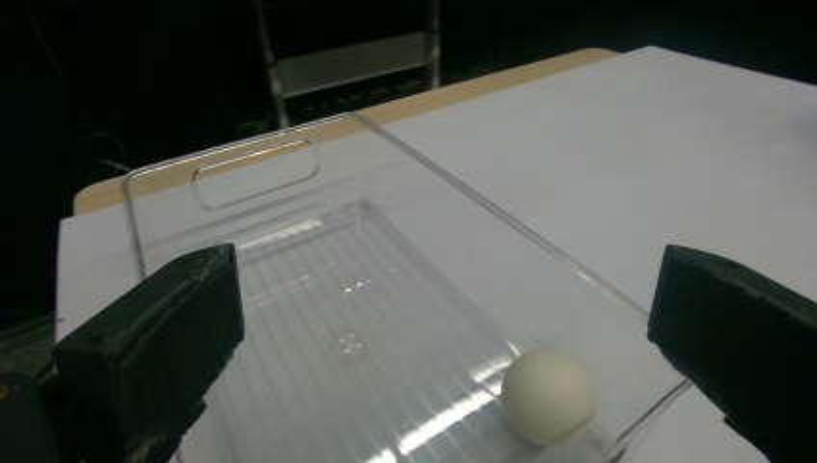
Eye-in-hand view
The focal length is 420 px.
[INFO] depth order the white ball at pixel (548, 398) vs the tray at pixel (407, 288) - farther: tray
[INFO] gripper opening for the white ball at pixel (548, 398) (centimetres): 3.9
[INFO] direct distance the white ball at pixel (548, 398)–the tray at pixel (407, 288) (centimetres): 12.3
